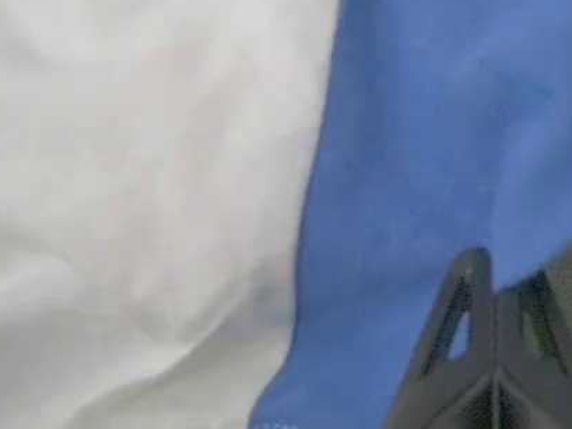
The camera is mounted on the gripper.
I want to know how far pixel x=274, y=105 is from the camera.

12.7 centimetres

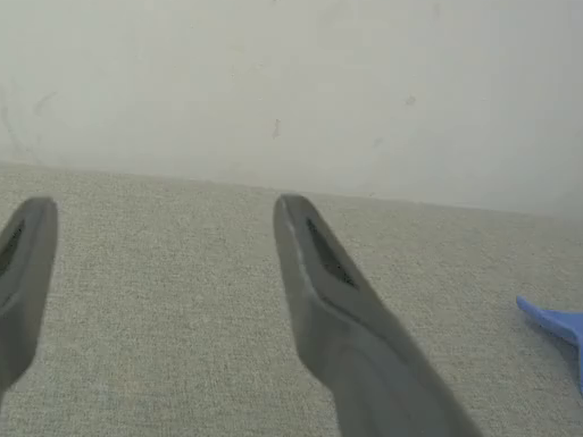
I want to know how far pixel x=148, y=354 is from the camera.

25.8 centimetres

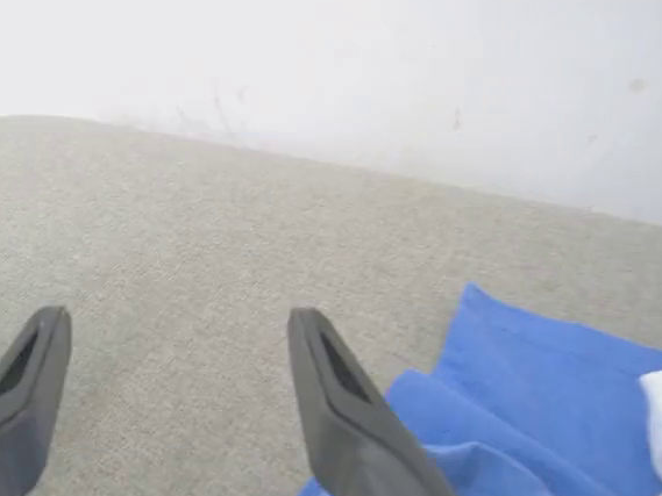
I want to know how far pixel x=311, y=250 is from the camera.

34.6 centimetres

